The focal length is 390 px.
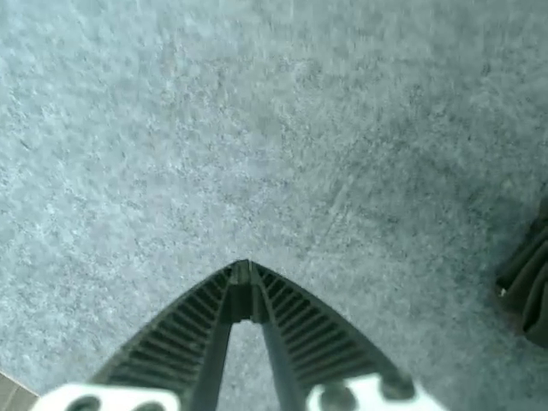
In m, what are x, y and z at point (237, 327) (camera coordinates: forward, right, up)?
(0.273, -0.025, -0.086)

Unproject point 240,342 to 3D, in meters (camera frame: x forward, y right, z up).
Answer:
(0.273, -0.023, -0.096)

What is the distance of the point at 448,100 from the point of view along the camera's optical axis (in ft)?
0.841

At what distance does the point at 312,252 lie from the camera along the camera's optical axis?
0.267 meters

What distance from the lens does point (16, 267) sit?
28.5 centimetres

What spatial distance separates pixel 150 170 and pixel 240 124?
0.072 metres

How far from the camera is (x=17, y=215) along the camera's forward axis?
28.3 cm

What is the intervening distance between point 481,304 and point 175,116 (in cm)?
24.6

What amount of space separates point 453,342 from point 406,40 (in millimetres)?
205

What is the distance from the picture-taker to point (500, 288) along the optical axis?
26.0 cm

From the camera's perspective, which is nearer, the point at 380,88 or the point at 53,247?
the point at 380,88

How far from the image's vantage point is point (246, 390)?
0.273m

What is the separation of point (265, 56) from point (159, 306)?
0.628 ft

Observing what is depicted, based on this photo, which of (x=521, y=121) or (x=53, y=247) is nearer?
(x=521, y=121)

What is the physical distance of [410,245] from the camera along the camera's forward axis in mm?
263

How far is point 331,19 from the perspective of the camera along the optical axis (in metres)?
0.260

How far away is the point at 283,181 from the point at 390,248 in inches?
3.38

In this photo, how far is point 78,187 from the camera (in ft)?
0.916

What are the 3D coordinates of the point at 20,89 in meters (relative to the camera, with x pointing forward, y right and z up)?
(0.280, -0.182, 0.084)

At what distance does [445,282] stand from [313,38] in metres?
0.187
